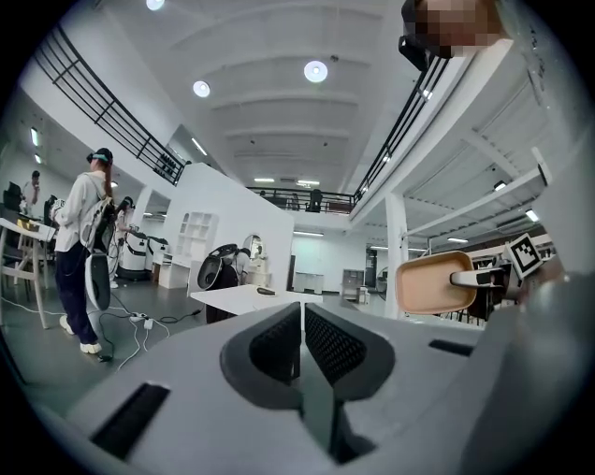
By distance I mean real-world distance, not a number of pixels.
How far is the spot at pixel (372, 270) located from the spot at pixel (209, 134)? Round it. About 869 cm.
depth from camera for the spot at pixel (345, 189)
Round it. Somewhere near 636 cm.
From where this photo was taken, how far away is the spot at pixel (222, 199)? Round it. Roughly 324 cm.
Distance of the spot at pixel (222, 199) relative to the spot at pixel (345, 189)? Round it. The distance is about 541 cm.
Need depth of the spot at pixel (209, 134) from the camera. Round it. Depth: 424 cm.
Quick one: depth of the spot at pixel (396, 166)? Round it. The depth is 182 cm.
